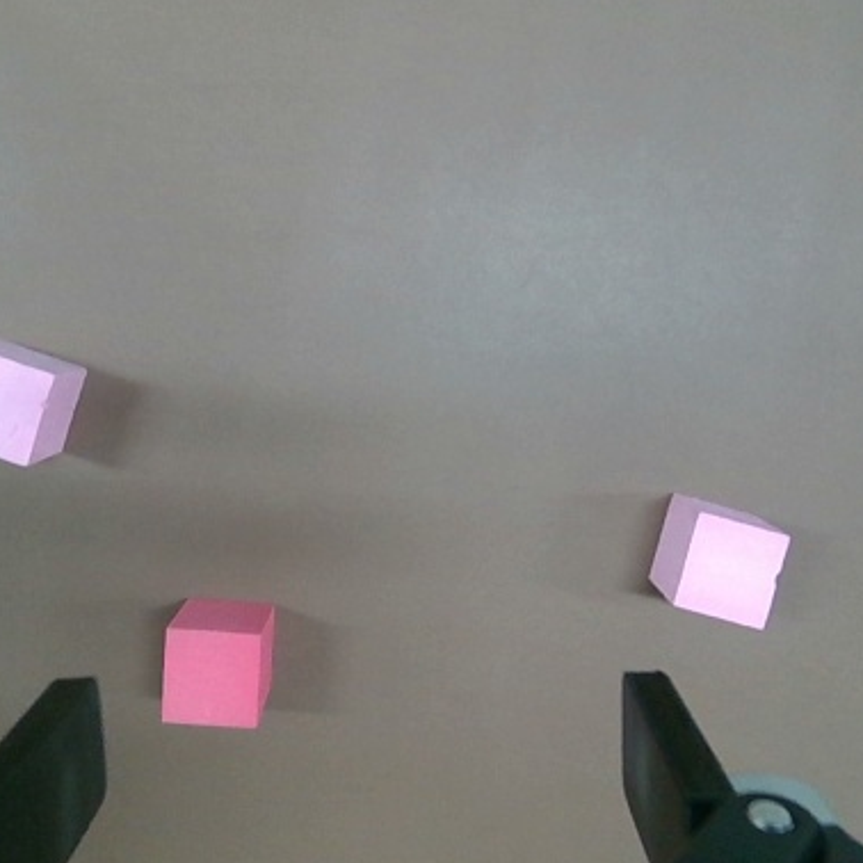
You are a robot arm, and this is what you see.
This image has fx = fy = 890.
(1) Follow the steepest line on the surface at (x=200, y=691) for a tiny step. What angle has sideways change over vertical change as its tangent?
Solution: 90°
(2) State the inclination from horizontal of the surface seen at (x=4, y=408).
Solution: 1°
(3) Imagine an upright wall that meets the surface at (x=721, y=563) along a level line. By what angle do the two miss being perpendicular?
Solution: 2°
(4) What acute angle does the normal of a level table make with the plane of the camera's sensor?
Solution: 83°
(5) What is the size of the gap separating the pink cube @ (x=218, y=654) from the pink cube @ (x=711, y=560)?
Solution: 24.8 centimeters
